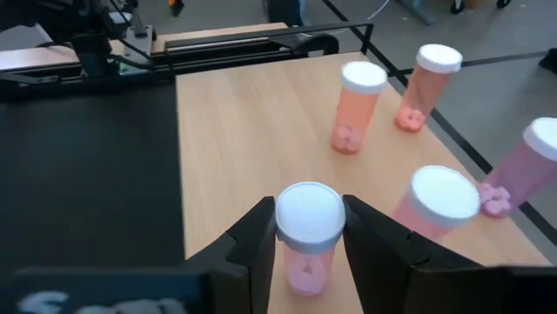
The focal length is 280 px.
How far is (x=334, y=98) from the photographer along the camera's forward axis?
0.832 feet

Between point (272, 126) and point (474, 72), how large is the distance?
247.8 centimetres

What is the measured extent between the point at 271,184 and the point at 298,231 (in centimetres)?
9.6

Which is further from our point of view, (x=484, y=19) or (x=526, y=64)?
(x=484, y=19)

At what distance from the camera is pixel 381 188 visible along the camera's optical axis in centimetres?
18.8

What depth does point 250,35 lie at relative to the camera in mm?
593

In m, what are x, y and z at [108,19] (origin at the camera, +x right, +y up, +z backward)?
(-0.274, 0.222, -0.446)

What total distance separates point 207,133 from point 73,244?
0.227 m

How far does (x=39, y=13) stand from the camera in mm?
385

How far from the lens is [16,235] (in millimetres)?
316

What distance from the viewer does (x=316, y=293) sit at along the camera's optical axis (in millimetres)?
141

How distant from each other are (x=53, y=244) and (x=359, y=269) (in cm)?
36.2

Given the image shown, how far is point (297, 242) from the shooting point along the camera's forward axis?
0.094m

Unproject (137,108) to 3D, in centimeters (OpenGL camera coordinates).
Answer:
(-23.7, 8.3, -46.6)

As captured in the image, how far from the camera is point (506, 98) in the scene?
1.912 metres

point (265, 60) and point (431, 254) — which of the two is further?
point (265, 60)

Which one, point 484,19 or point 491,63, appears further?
point 484,19
